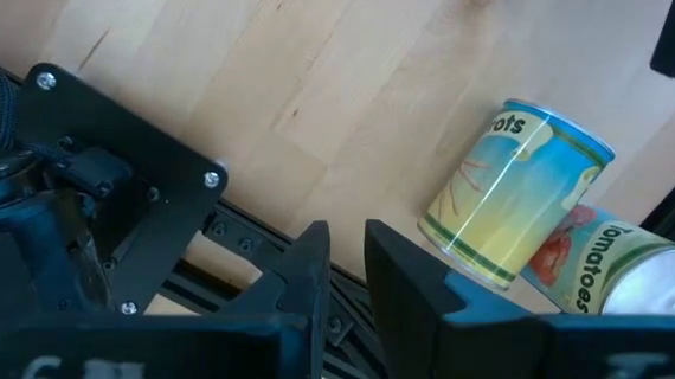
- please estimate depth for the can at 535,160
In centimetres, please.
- 20.8 cm.
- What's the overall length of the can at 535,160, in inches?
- 3.8 in.
